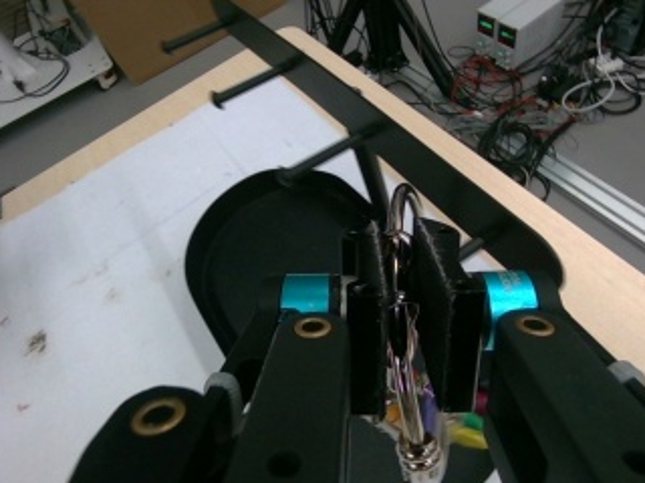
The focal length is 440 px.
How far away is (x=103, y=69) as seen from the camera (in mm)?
1824

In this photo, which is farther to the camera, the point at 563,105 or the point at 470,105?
the point at 470,105

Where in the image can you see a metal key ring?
[402, 202]

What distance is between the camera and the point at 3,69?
6.314ft

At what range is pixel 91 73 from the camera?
182.5 centimetres

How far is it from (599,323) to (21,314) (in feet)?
1.624

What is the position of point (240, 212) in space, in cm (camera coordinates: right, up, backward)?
(-7.6, 2.8, -41.9)

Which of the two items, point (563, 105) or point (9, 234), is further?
point (563, 105)

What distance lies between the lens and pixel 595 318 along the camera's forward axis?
30.7cm

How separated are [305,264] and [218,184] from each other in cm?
14.5

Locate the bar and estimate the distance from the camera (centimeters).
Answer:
[408, 141], 15.7 centimeters

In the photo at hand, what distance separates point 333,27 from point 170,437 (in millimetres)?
1581

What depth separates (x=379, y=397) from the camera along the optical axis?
0.262ft

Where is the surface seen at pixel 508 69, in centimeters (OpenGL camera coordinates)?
(61.4, 56.7, -139.7)

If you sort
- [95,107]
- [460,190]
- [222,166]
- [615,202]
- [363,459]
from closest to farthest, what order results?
[460,190], [363,459], [222,166], [615,202], [95,107]

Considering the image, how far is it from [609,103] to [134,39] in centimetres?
170.3

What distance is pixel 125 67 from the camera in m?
1.798

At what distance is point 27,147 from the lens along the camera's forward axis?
5.920 ft

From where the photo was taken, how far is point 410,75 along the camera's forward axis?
1516mm
